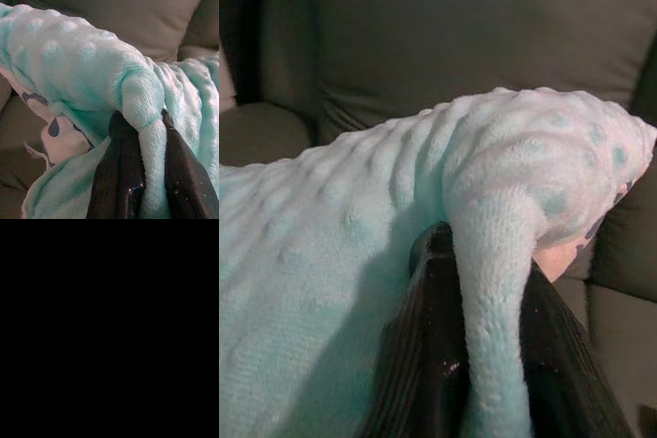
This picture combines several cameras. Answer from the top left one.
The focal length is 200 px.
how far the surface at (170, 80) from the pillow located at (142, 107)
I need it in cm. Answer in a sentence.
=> I'd say 6.0 cm.
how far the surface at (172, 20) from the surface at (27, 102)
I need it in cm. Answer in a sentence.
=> I'd say 51.3 cm.
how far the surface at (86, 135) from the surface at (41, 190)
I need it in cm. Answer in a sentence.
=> I'd say 3.5 cm.
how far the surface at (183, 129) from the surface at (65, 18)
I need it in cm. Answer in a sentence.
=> I'd say 10.3 cm.
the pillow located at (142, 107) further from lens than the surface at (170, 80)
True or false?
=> False.
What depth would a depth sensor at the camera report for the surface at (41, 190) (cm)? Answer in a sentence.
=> I'd estimate 10.4 cm.
